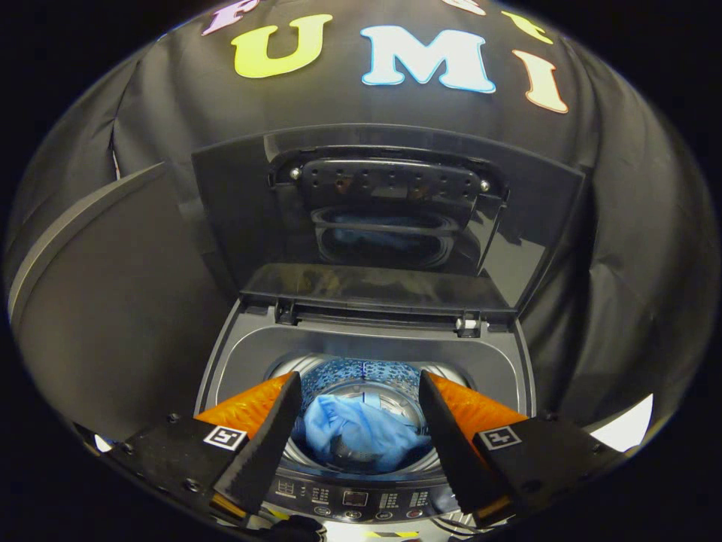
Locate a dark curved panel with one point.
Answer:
(104, 301)

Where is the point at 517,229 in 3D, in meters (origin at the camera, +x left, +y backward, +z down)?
(-0.157, -0.210, -0.050)

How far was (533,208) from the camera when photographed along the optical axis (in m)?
0.191

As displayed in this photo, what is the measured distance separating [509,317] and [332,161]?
11.71 inches

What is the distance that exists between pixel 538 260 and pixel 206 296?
421 mm

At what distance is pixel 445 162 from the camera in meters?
0.180

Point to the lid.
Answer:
(389, 218)

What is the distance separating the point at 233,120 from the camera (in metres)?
0.539

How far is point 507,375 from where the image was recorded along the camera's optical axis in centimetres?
23.6

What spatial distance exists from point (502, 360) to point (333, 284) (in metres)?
0.235

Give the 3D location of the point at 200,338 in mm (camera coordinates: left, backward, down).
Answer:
(214, -265, 99)

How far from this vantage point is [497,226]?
0.696ft

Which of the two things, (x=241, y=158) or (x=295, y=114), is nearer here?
(x=241, y=158)

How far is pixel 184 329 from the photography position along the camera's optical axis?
236 mm

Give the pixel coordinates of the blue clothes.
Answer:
(352, 433)

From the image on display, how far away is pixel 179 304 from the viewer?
233 millimetres

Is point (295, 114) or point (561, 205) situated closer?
point (561, 205)

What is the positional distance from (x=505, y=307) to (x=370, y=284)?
18.0 centimetres

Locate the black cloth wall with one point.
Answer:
(630, 248)

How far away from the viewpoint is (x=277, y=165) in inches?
7.65

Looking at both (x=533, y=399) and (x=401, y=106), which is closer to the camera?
(x=533, y=399)

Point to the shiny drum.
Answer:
(397, 403)

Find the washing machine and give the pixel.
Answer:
(232, 361)
